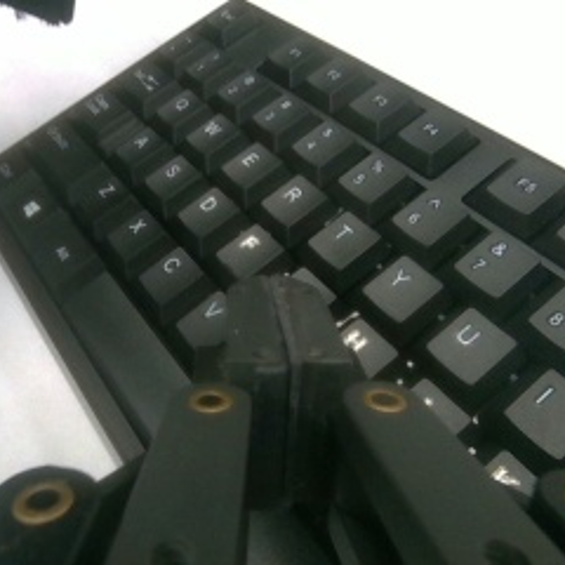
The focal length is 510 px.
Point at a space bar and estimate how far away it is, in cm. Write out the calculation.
Location: (135, 363)
Endpoints: (102, 373), (157, 336)
Span in pixels = √((157 − 102)² + (373 − 336)²) = 66 px
True span ≈ 1.6 cm
Distance = focal length × true span / span in pixels = 510 × 1.6 / 66 = 12.4 cm
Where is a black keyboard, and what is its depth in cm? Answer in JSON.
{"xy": [253, 158], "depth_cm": 14.8}
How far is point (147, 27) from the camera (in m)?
0.234
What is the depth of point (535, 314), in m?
0.106
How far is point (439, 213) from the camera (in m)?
0.124
